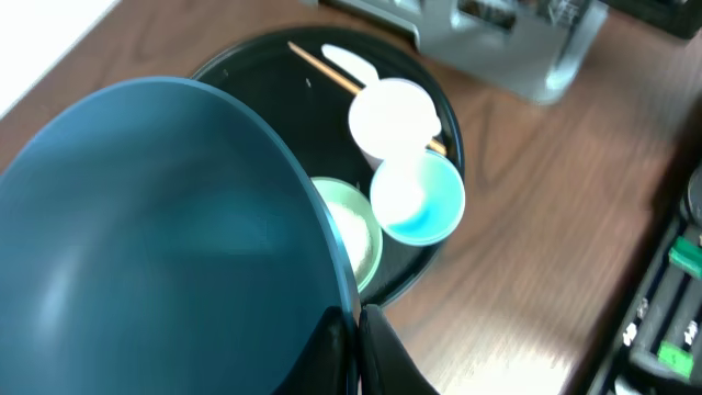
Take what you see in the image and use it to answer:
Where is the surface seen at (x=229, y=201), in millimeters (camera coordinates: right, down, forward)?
(-51, 1, 145)

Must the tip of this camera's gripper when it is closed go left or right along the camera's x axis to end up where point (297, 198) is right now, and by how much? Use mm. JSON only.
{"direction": "left", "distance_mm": 19}

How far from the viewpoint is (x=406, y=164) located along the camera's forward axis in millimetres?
312

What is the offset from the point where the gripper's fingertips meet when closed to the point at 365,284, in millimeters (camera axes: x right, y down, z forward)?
(12, 46, 231)

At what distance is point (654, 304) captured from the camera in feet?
1.023

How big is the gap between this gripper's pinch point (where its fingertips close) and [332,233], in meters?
0.025

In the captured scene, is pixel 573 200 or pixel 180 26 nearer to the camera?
pixel 573 200

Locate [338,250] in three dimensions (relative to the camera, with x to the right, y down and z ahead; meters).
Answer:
(-0.004, 0.014, 0.094)

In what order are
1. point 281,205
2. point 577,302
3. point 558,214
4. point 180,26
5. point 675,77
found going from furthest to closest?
point 180,26 > point 675,77 > point 558,214 > point 577,302 > point 281,205

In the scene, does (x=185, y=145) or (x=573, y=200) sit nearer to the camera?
(x=185, y=145)

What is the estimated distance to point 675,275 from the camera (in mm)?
316

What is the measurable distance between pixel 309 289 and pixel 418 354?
25.2 centimetres

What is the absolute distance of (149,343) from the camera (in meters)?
0.144

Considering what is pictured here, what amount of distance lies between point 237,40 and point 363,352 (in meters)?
0.494

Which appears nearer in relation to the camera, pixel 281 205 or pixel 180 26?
pixel 281 205

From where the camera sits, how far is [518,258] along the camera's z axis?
1.162ft

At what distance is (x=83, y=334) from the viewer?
14.5cm

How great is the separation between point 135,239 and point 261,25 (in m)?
0.410

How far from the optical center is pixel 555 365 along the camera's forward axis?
1.058 ft

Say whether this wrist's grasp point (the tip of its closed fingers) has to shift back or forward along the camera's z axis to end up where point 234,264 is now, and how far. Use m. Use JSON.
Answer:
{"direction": "forward", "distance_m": 0.048}

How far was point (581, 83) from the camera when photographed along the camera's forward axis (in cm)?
40.3

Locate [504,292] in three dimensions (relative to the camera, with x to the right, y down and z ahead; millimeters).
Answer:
(147, 92, 346)

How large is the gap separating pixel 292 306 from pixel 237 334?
27 mm

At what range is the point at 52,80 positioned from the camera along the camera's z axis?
48.6 centimetres

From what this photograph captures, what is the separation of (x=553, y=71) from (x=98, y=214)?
1.347 feet

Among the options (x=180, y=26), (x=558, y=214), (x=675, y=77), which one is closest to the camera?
(x=558, y=214)

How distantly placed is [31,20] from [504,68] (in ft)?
1.919
